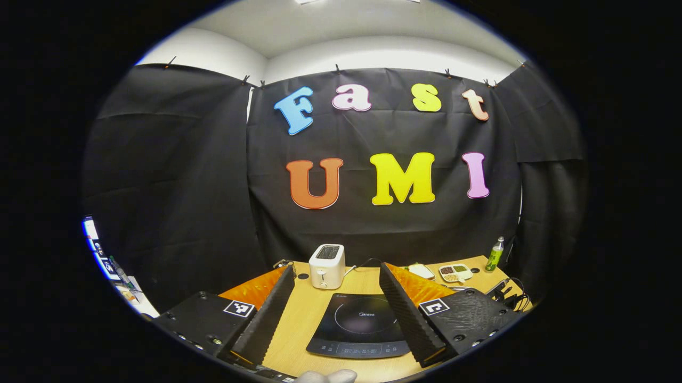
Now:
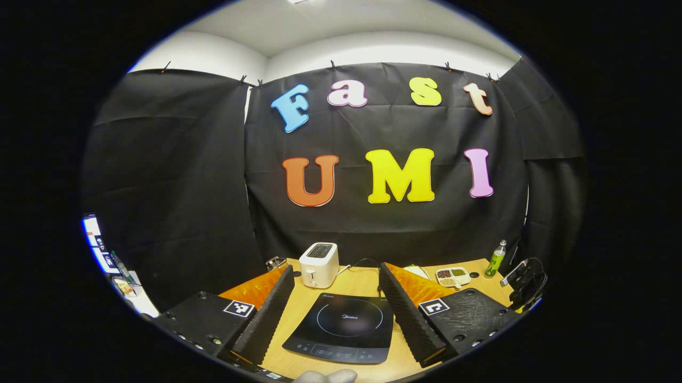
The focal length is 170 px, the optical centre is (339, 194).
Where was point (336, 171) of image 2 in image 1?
[341, 174]
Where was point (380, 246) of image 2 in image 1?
[383, 246]
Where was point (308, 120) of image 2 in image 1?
[313, 123]
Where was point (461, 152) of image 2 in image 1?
[459, 156]
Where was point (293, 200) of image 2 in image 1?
[297, 203]
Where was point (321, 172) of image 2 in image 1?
[326, 175]
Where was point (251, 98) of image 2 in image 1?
[253, 99]
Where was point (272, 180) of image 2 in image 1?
[275, 182]
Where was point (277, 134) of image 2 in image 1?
[281, 136]
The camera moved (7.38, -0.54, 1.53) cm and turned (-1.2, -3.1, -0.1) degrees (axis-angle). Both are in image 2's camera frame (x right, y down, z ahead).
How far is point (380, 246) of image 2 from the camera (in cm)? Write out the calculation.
Match in image 1: (383, 246)
Lens distortion: too large to triangulate
Depth by eye ≈ 85.9 cm
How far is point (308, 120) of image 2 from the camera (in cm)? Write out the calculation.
Match in image 1: (313, 123)
Lens distortion: too large to triangulate
Depth by eye ≈ 91.7 cm
